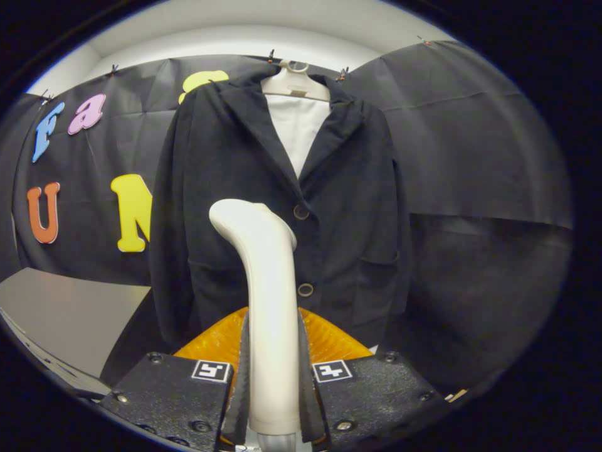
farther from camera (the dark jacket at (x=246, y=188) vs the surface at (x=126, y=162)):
the surface at (x=126, y=162)
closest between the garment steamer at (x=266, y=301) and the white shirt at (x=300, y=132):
the garment steamer
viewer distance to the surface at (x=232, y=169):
25.8 cm
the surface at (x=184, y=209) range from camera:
25.7 cm
